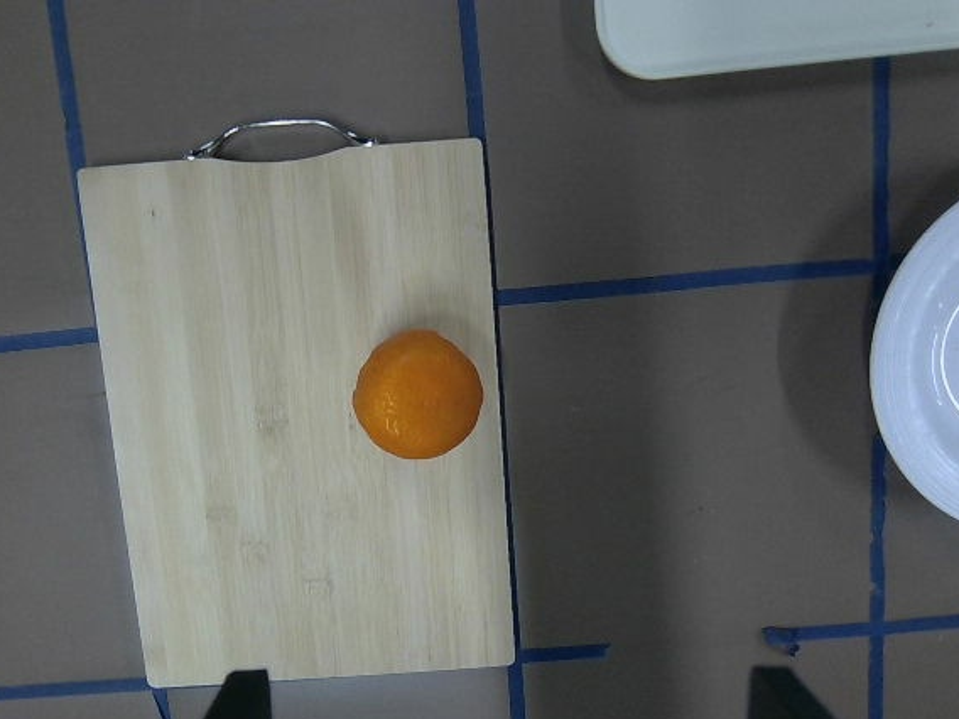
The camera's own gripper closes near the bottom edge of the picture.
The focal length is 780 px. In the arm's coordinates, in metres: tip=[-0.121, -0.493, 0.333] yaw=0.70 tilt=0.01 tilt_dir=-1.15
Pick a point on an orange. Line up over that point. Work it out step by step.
Orange: pixel (416, 400)
Going straight down, the gripper lands at: (467, 434)
Error right in the picture: about -0.029 m
Error up in the picture: about 0.029 m
Picture right, in the arm's axes = (cos(yaw), sin(yaw)) = (cos(0.70), sin(0.70)) = (0.765, 0.644)
Picture up, in the arm's axes = (-sin(yaw), cos(yaw)) = (-0.644, 0.765)
Move = error right * picture right + error up * picture up = -0.029 * (0.765, 0.644) + 0.029 * (-0.644, 0.765) = (-0.041, 0.004) m
Target = tip + move = (-0.121, -0.493) + (-0.041, 0.004) = (-0.162, -0.489) m
Length of the move = sqrt((-0.041)^2 + 0.004^2) = 0.041 m
Lined up before moving (within 0.02 m)? 0.041 >= 0.02, so no
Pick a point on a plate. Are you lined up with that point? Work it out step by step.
Plate: pixel (922, 370)
Going straight down, the gripper lands at: (467, 434)
Error right in the picture: about 0.274 m
Error up in the picture: about 0.037 m
Picture right, in the arm's axes = (cos(yaw), sin(yaw)) = (cos(0.70), sin(0.70)) = (0.765, 0.644)
Picture up, in the arm's axes = (-sin(yaw), cos(yaw)) = (-0.644, 0.765)
Move = error right * picture right + error up * picture up = 0.274 * (0.765, 0.644) + 0.037 * (-0.644, 0.765) = (0.186, 0.205) m
Target = tip + move = (-0.121, -0.493) + (0.186, 0.205) = (0.065, -0.288) m
Length of the move = sqrt(0.186^2 + 0.205^2) = 0.277 m
Lined up (within 0.02 m)? 0.277 >= 0.02, so no
